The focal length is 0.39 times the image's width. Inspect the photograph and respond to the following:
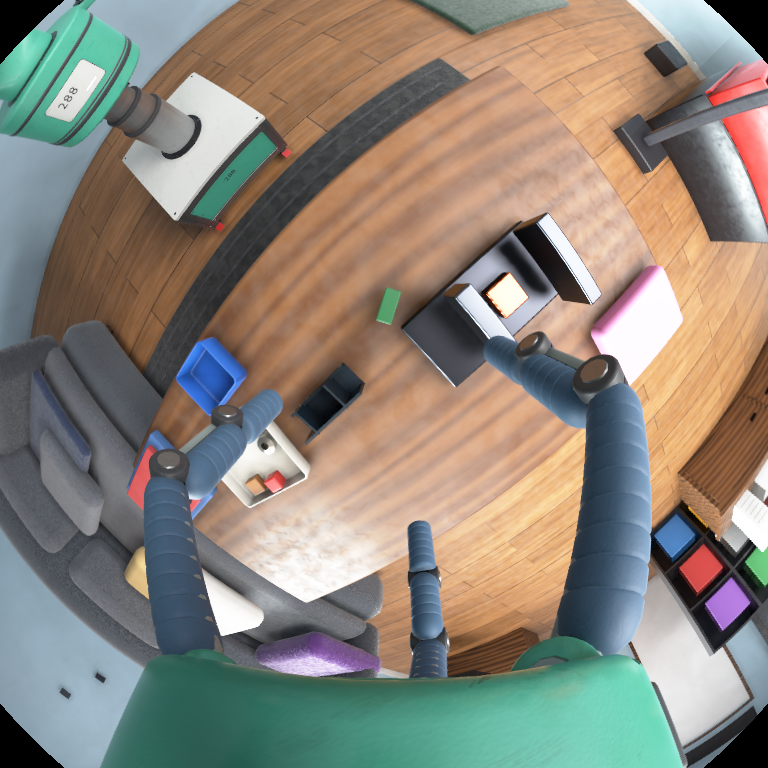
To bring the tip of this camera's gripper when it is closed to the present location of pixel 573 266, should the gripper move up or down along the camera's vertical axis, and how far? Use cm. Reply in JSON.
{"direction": "up", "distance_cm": 17.3}

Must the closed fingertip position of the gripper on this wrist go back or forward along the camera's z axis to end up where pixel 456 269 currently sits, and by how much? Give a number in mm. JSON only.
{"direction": "forward", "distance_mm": 268}

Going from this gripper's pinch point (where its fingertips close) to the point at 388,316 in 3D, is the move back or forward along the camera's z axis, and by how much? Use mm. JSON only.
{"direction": "forward", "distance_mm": 236}

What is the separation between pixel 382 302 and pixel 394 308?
0.059 ft

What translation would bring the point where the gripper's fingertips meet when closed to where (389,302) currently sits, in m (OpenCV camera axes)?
(0.001, -0.139, 0.230)

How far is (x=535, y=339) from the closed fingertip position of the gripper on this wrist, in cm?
9.2

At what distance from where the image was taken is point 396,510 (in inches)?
22.81

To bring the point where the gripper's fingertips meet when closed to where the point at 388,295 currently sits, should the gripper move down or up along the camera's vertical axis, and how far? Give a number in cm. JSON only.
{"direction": "up", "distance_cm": 14.8}

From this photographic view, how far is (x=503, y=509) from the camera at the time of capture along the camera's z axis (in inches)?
58.96

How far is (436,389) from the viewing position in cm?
49.4

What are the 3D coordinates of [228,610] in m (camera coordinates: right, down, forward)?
(-0.668, 0.973, 0.912)

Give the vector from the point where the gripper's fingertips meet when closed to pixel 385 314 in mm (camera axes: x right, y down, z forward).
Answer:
(-4, -123, 235)

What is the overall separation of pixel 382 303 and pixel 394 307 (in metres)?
0.017

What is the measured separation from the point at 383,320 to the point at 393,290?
1.70 inches

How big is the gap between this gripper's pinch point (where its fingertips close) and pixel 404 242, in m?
0.356

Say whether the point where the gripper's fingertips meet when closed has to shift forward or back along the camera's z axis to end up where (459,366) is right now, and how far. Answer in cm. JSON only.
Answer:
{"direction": "forward", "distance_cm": 29.1}

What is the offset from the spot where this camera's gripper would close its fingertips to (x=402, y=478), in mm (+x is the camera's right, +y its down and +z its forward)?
(29, 150, 388)

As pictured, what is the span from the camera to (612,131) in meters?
0.820

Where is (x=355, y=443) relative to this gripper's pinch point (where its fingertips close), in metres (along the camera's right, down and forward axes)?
(-0.057, 0.077, 0.367)

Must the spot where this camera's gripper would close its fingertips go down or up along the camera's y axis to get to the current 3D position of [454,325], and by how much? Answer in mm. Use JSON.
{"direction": "up", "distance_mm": 117}
